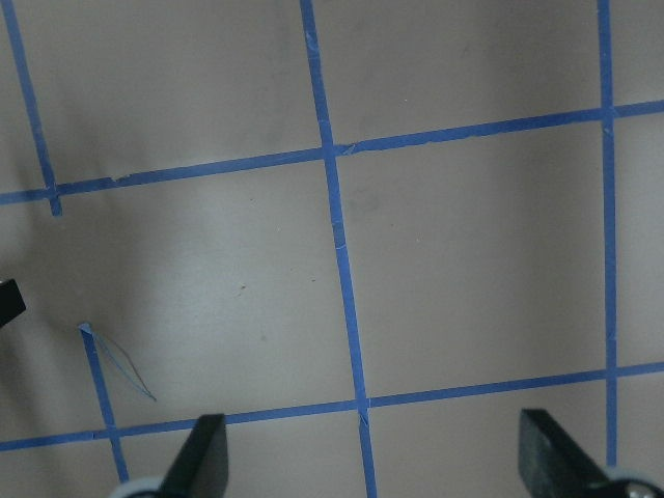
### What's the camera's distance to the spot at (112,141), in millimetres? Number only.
416

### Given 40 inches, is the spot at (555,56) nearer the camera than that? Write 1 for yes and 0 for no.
1

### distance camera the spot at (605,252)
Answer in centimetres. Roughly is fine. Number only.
43

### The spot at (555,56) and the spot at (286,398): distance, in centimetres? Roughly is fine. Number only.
39

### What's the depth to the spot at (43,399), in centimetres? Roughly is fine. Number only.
47

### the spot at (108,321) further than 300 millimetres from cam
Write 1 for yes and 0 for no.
1

